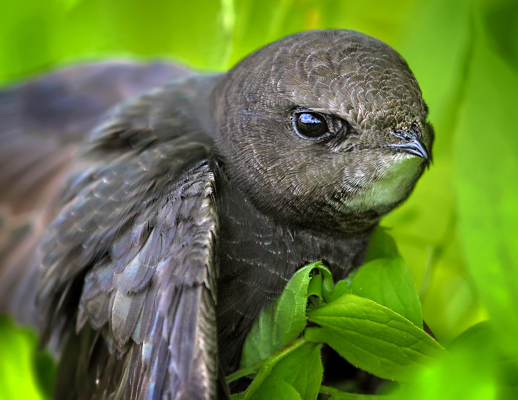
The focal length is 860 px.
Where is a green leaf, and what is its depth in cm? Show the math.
Location: (372, 337)
Edges: (308, 311), (431, 359)
Apparent span = √((431 - 308)² + (359 - 311)²) = 132 px
Real span ≈ 2.1 cm
Depth = focal length × real span / apparent span = 860 × 2.1 / 132 = 13.7 cm
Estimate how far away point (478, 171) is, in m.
0.138
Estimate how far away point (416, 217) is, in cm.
18.7
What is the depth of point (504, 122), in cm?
14.0
